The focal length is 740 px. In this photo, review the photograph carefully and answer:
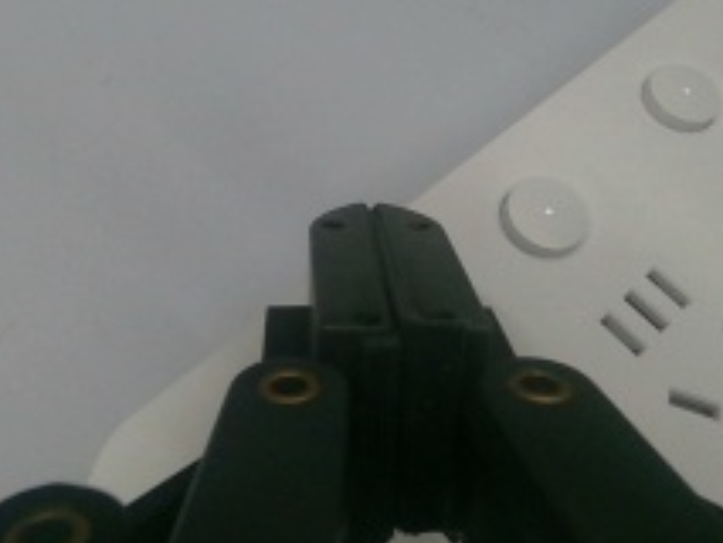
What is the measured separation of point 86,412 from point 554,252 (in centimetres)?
8.9

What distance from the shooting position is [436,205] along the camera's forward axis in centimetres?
12.9

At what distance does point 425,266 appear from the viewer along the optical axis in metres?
0.084

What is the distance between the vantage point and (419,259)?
8.6 centimetres

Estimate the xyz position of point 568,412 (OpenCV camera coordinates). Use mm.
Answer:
(18, 12, 68)

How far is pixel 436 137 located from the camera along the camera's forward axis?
6.90 inches

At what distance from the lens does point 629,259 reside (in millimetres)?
130

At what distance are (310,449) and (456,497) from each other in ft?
0.075

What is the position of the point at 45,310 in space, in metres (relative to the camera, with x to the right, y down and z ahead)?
(-0.063, 0.008, 0.142)

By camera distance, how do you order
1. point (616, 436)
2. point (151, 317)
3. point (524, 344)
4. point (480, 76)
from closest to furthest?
point (616, 436), point (524, 344), point (151, 317), point (480, 76)

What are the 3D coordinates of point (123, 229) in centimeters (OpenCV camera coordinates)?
(-5.1, -0.9, 15.2)

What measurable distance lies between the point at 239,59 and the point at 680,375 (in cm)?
11.9

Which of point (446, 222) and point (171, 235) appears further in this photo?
point (171, 235)

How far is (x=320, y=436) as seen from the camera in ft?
0.207

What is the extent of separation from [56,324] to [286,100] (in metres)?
0.074

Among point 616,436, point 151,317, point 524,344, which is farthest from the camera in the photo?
point 151,317

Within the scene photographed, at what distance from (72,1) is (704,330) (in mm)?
159

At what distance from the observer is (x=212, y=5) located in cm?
18.4

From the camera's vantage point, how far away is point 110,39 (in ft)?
0.571

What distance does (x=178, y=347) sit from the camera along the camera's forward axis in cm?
14.3

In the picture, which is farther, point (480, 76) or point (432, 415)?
point (480, 76)

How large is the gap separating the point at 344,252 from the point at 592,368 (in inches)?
2.07

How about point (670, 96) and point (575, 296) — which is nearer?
point (575, 296)
